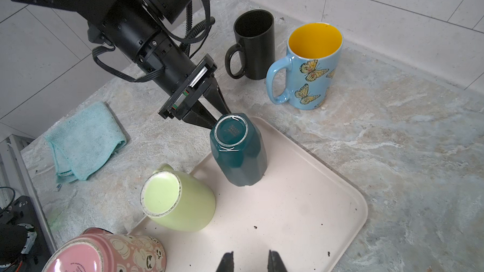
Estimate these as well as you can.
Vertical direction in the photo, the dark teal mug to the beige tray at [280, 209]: down.
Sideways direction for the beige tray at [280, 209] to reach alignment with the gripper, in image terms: left.
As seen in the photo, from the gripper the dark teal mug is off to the left.
